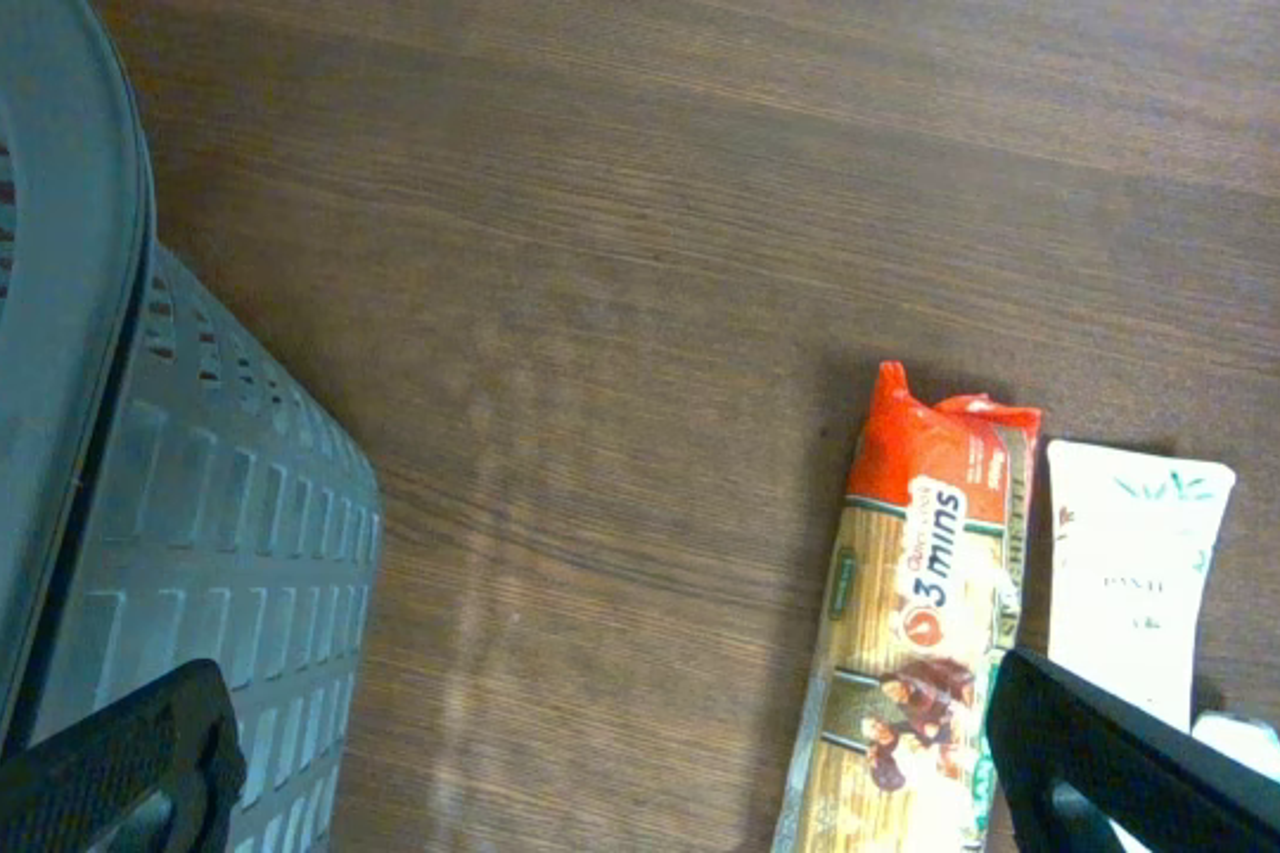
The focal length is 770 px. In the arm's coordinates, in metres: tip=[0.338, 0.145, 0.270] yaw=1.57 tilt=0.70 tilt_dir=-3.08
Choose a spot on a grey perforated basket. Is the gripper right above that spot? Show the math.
Grey perforated basket: at (22, 534)
Spot straight below the gripper: (645, 640)
Gap right in the picture ≈ -0.066 m
Gap up in the picture ≈ 0.018 m
Picture right, in the arm's axes = (cos(yaw), sin(yaw)) = (cos(1.57), sin(1.57)) = (0.001, 1.000)
Picture up, in the arm's axes = (-sin(yaw), cos(yaw)) = (-1.000, 0.001)
Move = gap right × picture right + gap up × picture up = -0.066 × (0.001, 1.000) + 0.018 × (-1.000, 0.001) = (-0.018, -0.066) m
Target = tip + move = (0.338, 0.145) + (-0.018, -0.066) = (0.320, 0.079) m
Length of the move = √((-0.018)² + (-0.066)²) = 0.068 m
Lined up (within 0.02 m)? 0.068 ≥ 0.02, so no
